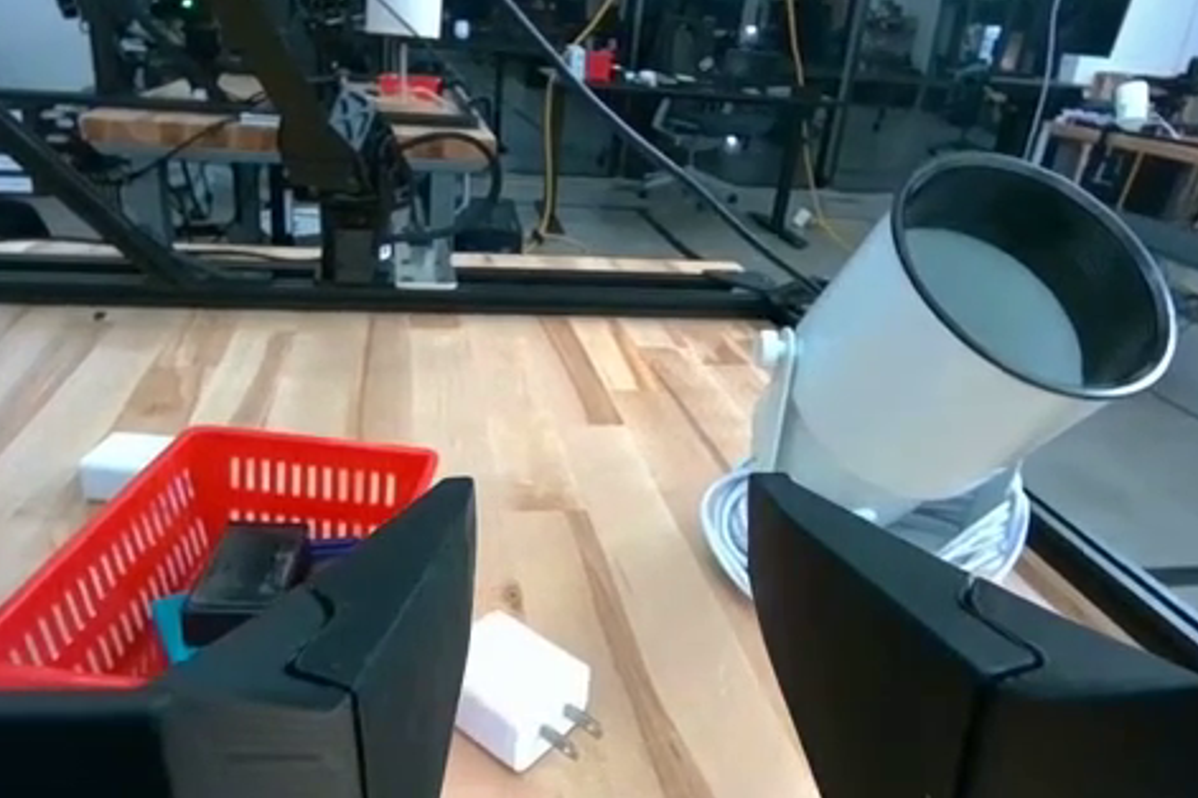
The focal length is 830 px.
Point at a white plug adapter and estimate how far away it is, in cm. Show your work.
Position in the image: (522, 702)
Opposite edges: (490, 751), (558, 646)
Apparent size = √((558 - 490)² + (751 - 646)²) = 125 px
Real size ≈ 4.2 cm
Distance = focal length · real size / apparent size = 830 · 4.2 / 125 = 27.9 cm
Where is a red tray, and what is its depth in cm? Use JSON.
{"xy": [64, 639], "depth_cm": 27.8}
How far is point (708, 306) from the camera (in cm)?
74.2
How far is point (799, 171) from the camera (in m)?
4.44
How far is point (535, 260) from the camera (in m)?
0.81
